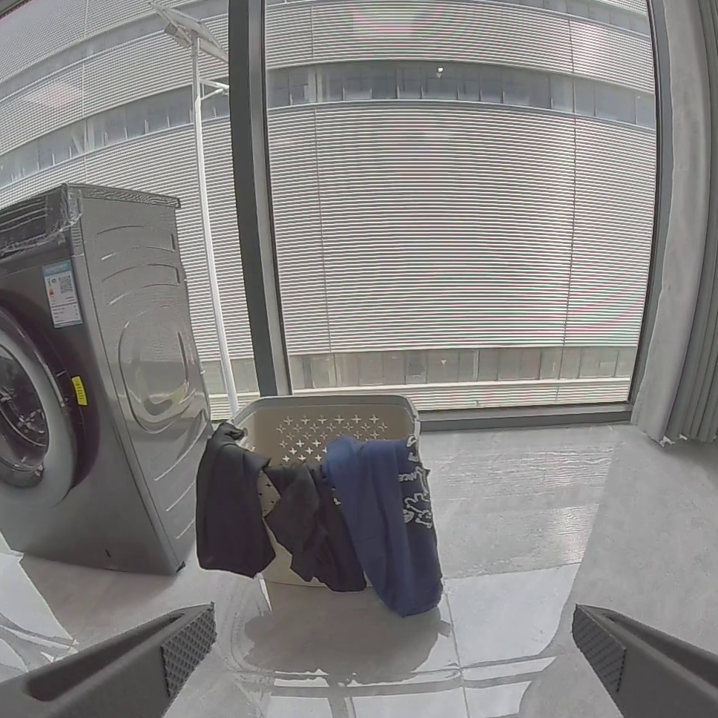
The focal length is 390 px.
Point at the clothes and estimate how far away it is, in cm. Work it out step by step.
Pixel: (384, 516)
Edges: (351, 538), (431, 505)
Span in pixels = sqrt((431 - 351)**2 + (538 - 505)**2) = 87 px
Physical span ~ 14.8 cm
Depth = focal length * physical span / span in pixels = 390 * 14.8 / 87 = 66.3 cm
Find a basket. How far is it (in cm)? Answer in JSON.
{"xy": [331, 418], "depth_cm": 88.3}
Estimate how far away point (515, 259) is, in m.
1.287
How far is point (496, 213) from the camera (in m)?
1.218
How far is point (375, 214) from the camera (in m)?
1.212
